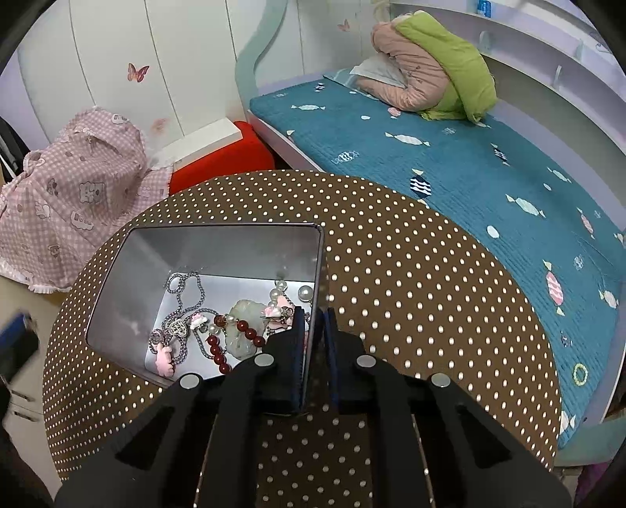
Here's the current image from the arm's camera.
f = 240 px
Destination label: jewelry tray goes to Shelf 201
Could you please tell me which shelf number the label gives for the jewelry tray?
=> The label gives Shelf 201 for the jewelry tray.
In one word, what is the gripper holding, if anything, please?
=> Nothing
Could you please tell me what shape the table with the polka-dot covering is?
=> Round
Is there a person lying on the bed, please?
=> No, nobody is lying on the bed.
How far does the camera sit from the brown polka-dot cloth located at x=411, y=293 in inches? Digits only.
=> 6.7
